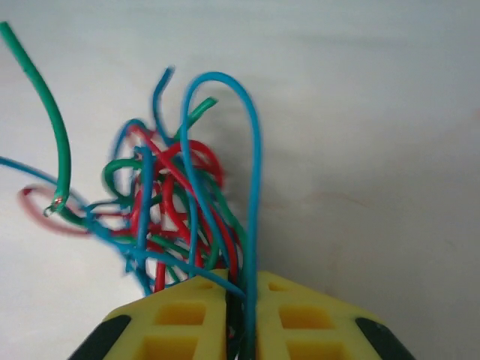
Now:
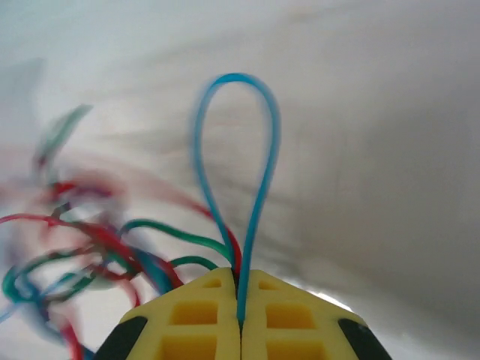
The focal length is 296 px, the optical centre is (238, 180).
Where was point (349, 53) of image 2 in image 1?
out of view
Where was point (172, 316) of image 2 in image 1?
on the gripper
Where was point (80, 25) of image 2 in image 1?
[189, 28]
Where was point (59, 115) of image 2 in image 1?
[123, 115]
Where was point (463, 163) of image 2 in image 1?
out of view
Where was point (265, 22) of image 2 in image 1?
[440, 117]
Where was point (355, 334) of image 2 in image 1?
on the gripper
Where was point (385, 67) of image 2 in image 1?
out of view
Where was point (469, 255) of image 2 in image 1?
out of view
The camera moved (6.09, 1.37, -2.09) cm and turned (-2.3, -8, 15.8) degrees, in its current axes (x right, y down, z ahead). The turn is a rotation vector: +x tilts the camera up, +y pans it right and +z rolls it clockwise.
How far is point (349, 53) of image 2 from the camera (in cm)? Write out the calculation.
Same point in image 1: out of view, so can't triangulate
Depth ≈ 9.4 cm
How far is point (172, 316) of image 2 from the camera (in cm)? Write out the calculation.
Same point in image 1: it moves with the camera, so can't triangulate
Depth ≈ 6.5 cm
